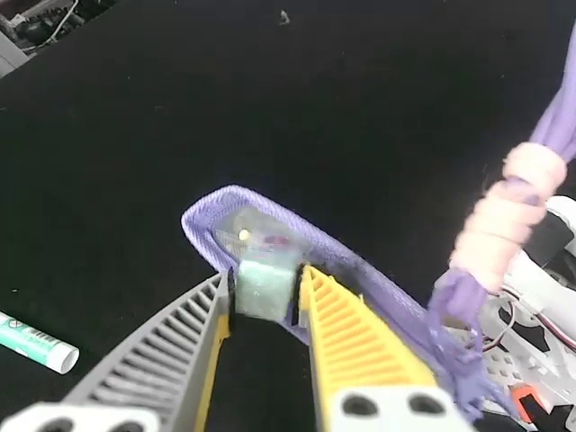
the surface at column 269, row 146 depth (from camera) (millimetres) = 426
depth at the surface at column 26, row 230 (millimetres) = 397
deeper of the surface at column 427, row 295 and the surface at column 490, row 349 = surface at column 427, row 295
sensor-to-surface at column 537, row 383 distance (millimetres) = 253
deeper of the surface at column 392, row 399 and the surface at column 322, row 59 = surface at column 322, row 59
